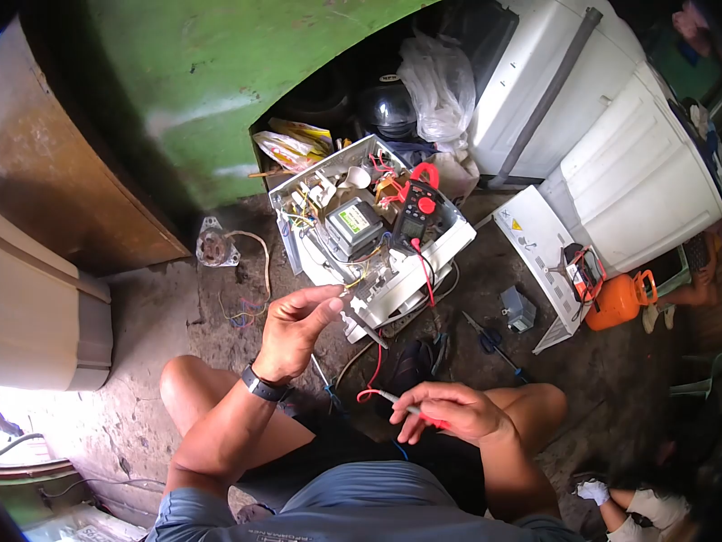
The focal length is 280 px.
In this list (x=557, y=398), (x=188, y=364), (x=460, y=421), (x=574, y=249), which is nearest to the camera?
(x=460, y=421)

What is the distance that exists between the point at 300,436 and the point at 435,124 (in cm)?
82.6

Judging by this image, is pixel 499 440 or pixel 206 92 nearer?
pixel 499 440

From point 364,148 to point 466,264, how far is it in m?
0.606

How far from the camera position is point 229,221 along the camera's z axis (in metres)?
0.870

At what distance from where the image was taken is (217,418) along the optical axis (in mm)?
296

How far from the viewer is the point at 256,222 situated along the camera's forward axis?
876 mm

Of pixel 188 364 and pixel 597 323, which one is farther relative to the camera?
pixel 597 323

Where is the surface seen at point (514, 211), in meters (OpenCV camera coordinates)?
(0.478, -0.182, 0.753)

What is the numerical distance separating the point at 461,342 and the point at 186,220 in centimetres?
109.6

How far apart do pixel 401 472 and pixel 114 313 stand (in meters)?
1.074

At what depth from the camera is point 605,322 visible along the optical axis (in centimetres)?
77.4

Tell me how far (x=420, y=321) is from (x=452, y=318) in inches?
4.24

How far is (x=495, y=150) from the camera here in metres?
0.809

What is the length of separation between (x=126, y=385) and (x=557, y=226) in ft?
5.258

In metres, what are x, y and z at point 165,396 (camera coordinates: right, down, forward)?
(-0.322, 0.210, 0.341)

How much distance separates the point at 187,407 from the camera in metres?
0.336

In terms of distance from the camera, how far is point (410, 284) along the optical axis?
414 millimetres

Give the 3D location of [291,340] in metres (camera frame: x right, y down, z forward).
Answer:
(-0.080, 0.081, 0.308)

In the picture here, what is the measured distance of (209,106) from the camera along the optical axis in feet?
1.470

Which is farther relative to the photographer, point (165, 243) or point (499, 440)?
point (165, 243)

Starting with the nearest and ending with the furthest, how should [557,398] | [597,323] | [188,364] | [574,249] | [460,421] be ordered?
[460,421], [188,364], [557,398], [574,249], [597,323]

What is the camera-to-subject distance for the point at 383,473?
33.7 centimetres
